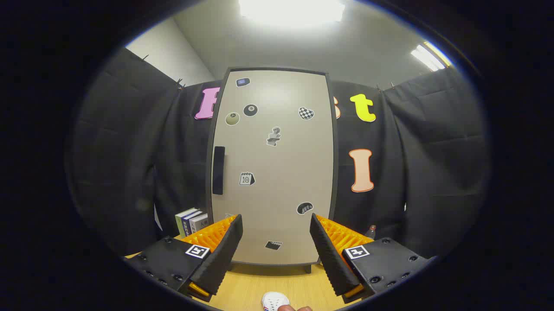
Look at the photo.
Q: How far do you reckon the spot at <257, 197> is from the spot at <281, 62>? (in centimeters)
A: 275.4 centimeters
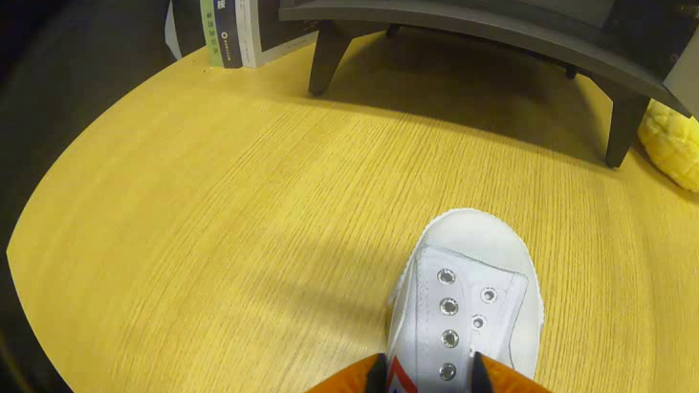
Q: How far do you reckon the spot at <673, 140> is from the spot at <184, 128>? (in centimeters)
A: 57.8 centimeters
